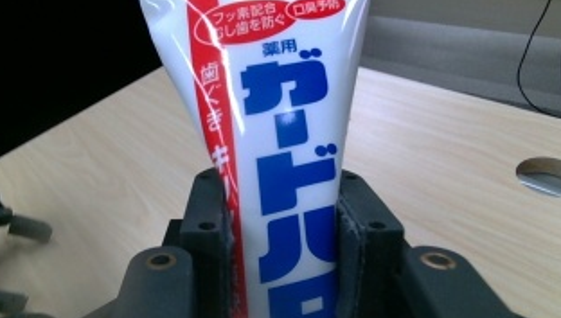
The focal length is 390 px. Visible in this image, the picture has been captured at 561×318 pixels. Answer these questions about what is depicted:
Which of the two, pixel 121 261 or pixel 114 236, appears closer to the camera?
pixel 121 261

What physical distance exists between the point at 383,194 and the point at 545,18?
1377 millimetres

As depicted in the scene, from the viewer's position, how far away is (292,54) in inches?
3.29

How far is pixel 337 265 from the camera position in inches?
3.62

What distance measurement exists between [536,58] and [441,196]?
141.0 cm

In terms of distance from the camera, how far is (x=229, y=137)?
8.4 cm

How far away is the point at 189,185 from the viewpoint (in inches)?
16.46

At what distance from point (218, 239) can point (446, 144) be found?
1.254 ft

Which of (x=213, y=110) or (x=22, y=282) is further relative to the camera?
(x=22, y=282)

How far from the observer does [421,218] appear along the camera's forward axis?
13.58 inches

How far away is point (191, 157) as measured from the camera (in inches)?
17.97

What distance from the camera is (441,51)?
1692mm

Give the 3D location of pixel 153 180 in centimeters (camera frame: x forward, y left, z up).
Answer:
(43.2, 14.5, -2.4)

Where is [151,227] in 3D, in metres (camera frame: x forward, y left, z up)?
(0.377, 0.129, -0.068)

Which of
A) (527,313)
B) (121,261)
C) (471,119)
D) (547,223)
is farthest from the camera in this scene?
(471,119)

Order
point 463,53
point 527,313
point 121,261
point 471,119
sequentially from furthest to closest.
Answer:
1. point 463,53
2. point 471,119
3. point 121,261
4. point 527,313

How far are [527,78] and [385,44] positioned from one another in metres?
0.570

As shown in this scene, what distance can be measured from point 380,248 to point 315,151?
0.080ft

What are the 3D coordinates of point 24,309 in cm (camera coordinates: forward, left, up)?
(32.5, 23.2, -13.7)

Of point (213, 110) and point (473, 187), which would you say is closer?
point (213, 110)

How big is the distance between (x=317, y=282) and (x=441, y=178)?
319 mm

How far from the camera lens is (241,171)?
85 millimetres

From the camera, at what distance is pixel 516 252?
309 millimetres
